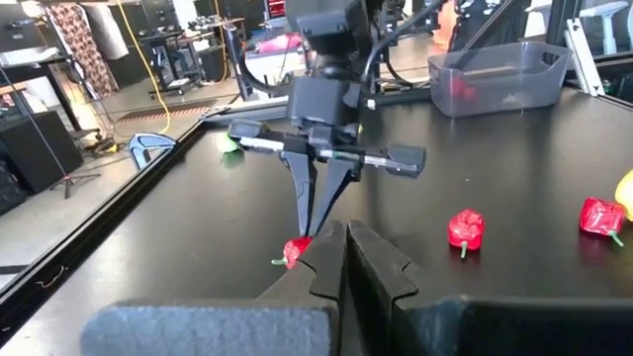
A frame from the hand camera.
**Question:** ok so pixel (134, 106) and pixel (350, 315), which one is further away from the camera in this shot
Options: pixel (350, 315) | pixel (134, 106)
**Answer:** pixel (134, 106)

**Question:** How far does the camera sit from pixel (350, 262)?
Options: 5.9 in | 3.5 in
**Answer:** 3.5 in

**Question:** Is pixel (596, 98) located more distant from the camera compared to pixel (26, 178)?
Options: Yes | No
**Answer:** No

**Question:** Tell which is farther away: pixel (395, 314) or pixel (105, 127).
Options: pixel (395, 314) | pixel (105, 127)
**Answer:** pixel (105, 127)

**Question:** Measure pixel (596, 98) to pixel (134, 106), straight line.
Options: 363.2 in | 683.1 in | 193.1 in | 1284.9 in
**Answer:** 193.1 in

